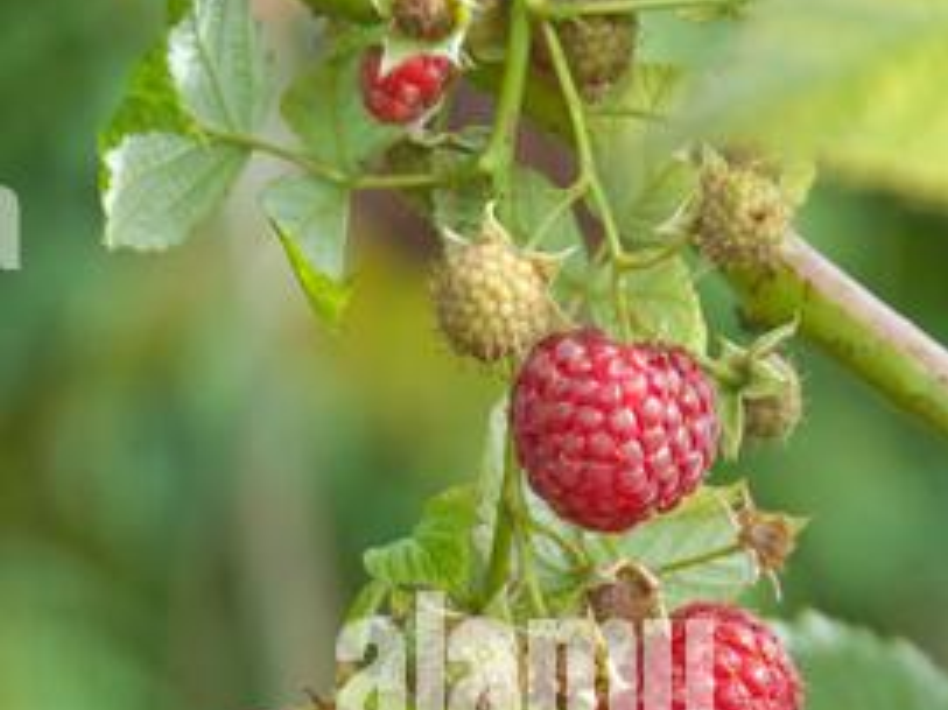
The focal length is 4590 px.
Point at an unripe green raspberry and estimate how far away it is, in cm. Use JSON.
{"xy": [491, 295], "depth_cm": 42.1}
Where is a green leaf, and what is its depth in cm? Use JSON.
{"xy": [218, 47], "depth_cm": 44.9}
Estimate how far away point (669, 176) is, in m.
0.442
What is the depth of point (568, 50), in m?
0.449
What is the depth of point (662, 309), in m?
0.442
